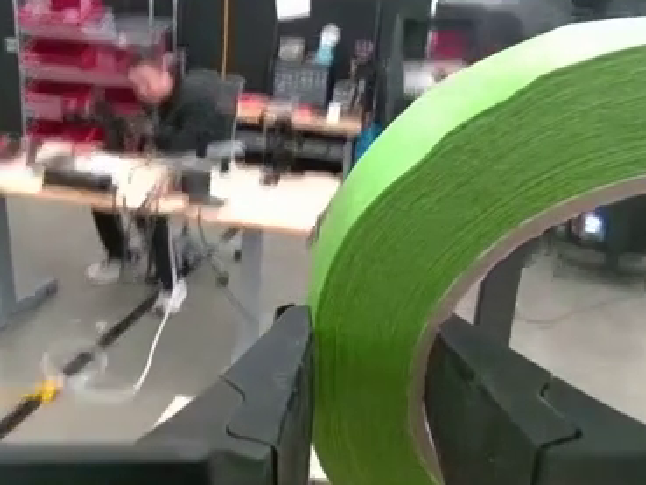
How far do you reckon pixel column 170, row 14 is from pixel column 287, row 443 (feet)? 17.4ft
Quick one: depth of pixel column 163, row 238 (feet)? 9.3ft
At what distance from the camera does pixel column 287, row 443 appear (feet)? 0.2ft
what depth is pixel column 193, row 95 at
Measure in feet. 10.0ft
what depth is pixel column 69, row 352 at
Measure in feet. 8.3ft
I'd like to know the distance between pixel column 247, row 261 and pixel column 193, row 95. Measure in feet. 3.1ft
